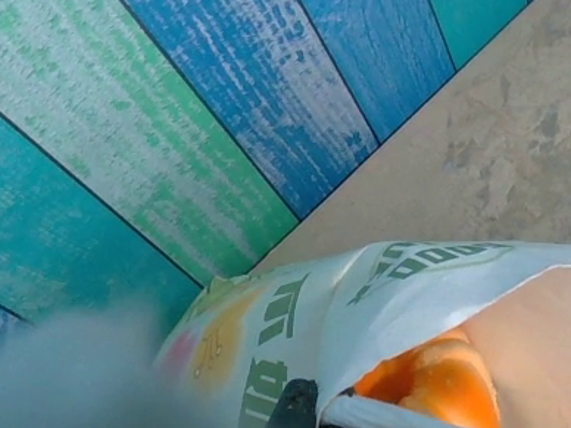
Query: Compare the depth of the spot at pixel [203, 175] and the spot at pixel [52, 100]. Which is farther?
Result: the spot at pixel [203, 175]
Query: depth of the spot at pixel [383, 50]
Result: 44.7 cm
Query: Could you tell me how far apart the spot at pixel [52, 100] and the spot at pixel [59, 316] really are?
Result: 15.8 cm
